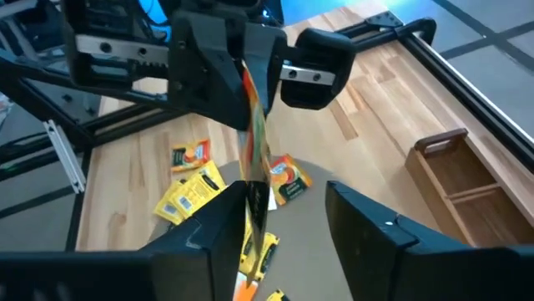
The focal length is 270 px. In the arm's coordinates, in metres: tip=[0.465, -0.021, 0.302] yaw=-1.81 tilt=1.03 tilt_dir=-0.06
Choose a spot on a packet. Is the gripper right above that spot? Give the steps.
Packet: pixel (254, 135)
Going straight down, the gripper lands: below the picture
Gap right in the picture ~ -0.010 m
Gap up in the picture ~ 0.020 m
Picture right, in the arm's axes = (cos(yaw), sin(yaw)) = (cos(-1.81), sin(-1.81)) = (-0.237, -0.972)
Picture up, in the arm's axes = (-sin(yaw), cos(yaw)) = (0.972, -0.237)
Move = gap right * picture right + gap up * picture up = -0.010 * (-0.237, -0.972) + 0.020 * (0.972, -0.237) = (0.022, 0.005) m
New position = tip + move = (0.465, -0.021) + (0.022, 0.005) = (0.487, -0.016) m
Distance to move = sqrt(0.022**2 + 0.005**2) = 0.023 m
Lined up (within 0.02 m)? 0.023 >= 0.02, so no
